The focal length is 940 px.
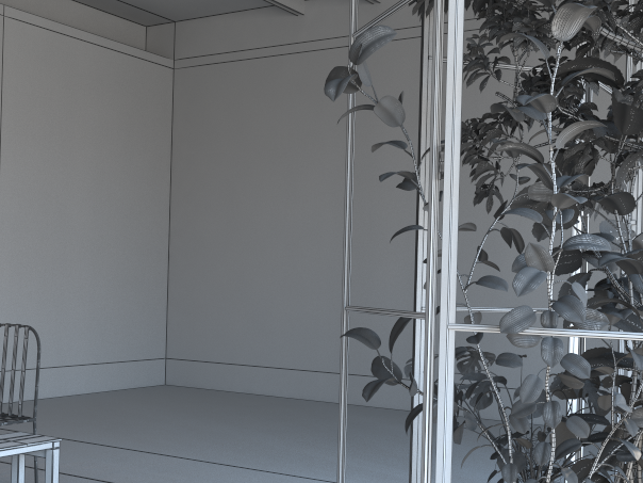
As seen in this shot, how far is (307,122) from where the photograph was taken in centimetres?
1030

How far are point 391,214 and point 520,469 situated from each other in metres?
6.17

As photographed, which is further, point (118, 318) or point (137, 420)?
point (118, 318)

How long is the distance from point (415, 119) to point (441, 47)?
658 cm

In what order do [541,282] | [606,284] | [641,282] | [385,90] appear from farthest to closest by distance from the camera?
[385,90] → [606,284] → [641,282] → [541,282]

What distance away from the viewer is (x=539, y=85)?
3.87 meters

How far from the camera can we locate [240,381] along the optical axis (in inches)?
417

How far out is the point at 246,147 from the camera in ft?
35.1

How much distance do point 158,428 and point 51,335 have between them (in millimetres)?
2342

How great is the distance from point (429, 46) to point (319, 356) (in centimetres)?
624

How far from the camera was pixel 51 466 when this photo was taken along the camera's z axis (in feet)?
14.6

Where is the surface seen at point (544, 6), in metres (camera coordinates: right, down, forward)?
(0.85, -0.89, 3.68)

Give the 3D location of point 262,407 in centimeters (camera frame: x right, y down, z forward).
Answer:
(-59, 166, 936)

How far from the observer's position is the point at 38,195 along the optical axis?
9.53 m

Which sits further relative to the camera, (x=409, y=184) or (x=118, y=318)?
(x=118, y=318)

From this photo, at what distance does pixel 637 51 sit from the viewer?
3671 millimetres

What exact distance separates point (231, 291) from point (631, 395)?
24.6 feet

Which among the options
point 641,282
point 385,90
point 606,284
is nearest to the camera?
point 641,282

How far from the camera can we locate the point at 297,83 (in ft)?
34.1

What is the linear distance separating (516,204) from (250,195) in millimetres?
7073

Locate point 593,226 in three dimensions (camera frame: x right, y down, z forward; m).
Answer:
(2.46, -0.13, 8.63)

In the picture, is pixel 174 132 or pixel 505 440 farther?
pixel 174 132

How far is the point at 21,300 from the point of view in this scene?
9.33 metres
